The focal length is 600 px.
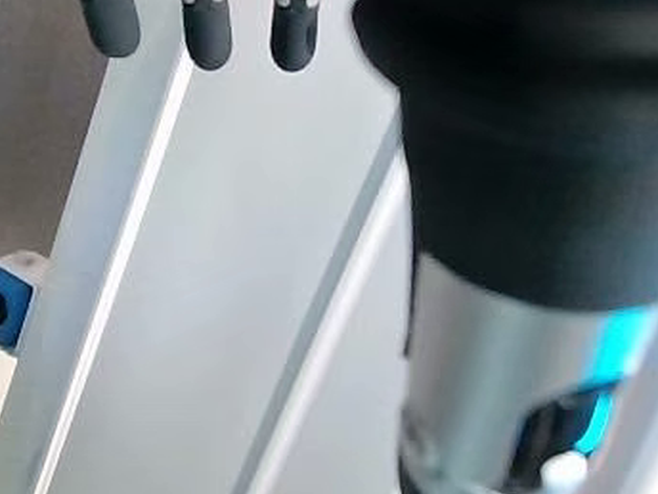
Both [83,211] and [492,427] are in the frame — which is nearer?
[492,427]

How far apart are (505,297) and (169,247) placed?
0.241 metres

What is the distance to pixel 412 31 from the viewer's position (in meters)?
0.064

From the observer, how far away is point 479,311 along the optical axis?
0.073 metres

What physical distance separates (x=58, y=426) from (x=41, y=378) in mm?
55

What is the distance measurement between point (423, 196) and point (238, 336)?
215 millimetres

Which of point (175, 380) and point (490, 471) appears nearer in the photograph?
point (490, 471)

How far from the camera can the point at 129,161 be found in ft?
1.036

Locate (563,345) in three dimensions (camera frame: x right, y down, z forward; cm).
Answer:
(2.7, 1.1, 7.1)

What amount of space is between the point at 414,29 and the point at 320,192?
0.661 feet

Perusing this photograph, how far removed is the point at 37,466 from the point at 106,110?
20.3 cm

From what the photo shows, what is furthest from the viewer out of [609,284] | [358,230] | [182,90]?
[182,90]

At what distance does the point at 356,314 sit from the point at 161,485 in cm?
13.3

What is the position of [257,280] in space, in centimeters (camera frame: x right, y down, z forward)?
(-3.3, 1.6, 27.4)

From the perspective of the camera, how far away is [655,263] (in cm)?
6.6

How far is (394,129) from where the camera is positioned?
0.841 ft

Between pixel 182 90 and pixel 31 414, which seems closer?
pixel 182 90

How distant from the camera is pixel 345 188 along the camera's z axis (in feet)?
0.857

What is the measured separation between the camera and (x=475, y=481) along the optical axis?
3.27 inches

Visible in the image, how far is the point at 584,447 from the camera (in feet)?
0.262

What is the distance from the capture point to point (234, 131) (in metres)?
0.280

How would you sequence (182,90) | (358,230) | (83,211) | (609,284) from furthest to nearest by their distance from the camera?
(83,211), (182,90), (358,230), (609,284)

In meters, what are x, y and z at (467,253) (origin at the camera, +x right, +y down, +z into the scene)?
(0.016, 0.001, 0.071)
